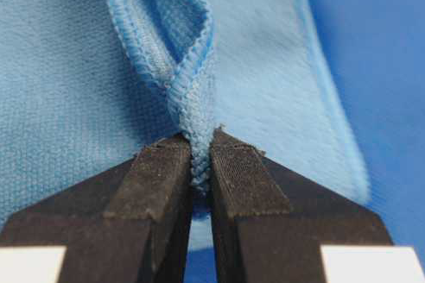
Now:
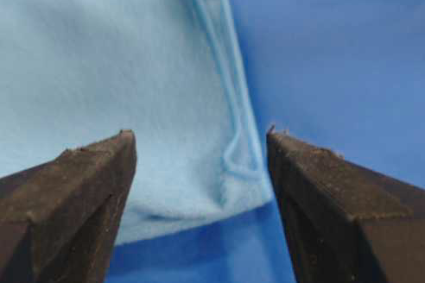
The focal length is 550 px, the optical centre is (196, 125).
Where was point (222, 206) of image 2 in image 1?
hidden
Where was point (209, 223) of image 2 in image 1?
hidden
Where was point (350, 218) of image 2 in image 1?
on the gripper
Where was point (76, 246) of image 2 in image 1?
on the gripper
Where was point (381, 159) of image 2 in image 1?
out of view
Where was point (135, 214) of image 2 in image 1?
hidden
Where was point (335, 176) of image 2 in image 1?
on the gripper
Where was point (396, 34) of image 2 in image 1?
out of view
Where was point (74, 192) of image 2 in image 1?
on the gripper
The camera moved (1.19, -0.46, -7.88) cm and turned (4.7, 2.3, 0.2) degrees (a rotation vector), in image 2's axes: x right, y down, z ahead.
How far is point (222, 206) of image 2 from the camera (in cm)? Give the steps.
In image 1: hidden, so can't triangulate
Depth ≈ 25.3 cm
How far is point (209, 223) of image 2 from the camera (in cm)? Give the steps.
In image 1: hidden, so can't triangulate
Depth ≈ 26.1 cm
